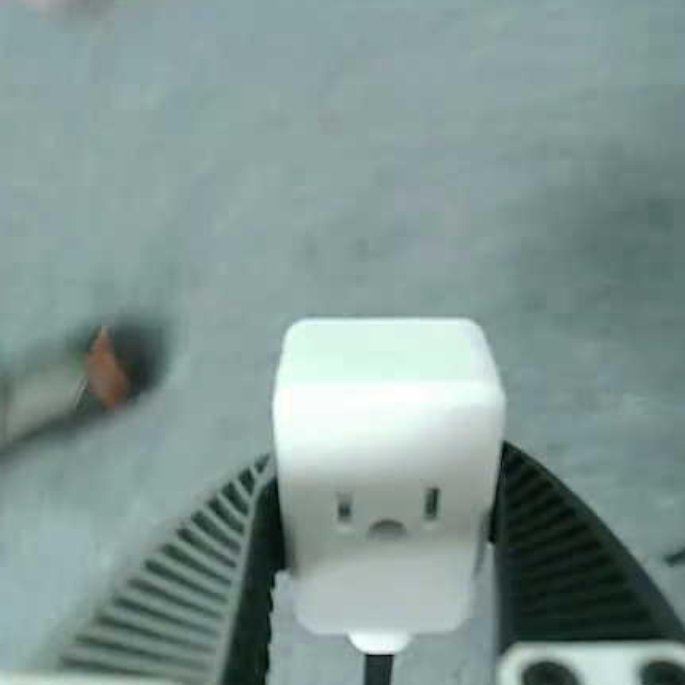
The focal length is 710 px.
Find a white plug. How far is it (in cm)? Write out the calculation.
Pixel: (388, 406)
Opposite edges: (278, 486), (495, 486)
Apparent span = 495 − 278 = 217 px
True span ≈ 3.2 cm
Distance = focal length × true span ÷ apparent span = 710 × 3.2 ÷ 217 = 10.5 cm
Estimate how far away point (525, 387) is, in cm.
28.7
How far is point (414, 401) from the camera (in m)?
0.098
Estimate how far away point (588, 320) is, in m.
0.286
